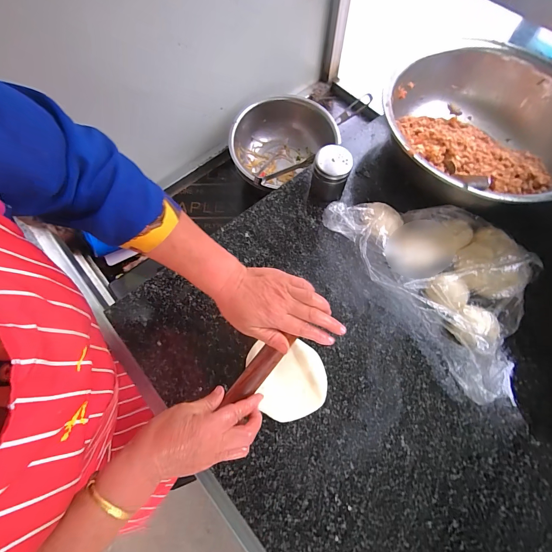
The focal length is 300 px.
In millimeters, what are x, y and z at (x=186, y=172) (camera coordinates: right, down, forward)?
(-229, -267, 786)

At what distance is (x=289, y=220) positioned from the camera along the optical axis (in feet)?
1.76

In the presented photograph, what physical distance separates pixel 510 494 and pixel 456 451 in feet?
0.25

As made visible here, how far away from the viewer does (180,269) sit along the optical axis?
1.194 ft

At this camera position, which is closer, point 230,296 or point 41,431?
point 41,431

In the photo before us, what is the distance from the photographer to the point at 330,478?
0.39 metres

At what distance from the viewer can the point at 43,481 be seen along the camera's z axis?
0.23 meters

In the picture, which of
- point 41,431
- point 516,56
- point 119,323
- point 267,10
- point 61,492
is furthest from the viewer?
point 267,10

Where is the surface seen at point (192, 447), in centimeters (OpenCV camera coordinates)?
(-8.9, 18.4, 32.5)

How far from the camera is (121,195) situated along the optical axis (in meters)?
0.31

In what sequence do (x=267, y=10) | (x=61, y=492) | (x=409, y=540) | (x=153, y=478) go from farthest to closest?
(x=267, y=10) → (x=409, y=540) → (x=153, y=478) → (x=61, y=492)

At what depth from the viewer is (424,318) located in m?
0.47

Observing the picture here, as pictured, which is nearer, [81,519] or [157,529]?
[81,519]

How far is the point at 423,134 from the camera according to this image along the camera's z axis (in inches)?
21.52

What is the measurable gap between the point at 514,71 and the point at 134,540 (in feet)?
5.25

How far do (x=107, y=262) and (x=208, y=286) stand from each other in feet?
1.56

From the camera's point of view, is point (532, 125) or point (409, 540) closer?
point (409, 540)

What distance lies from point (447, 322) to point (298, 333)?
0.700ft

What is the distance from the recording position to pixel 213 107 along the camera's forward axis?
733mm

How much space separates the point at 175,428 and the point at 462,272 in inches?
17.68

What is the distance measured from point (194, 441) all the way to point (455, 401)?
35.8cm

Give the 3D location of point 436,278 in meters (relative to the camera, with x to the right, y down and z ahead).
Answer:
(0.245, 0.004, 0.453)

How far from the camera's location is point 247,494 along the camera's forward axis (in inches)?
15.22
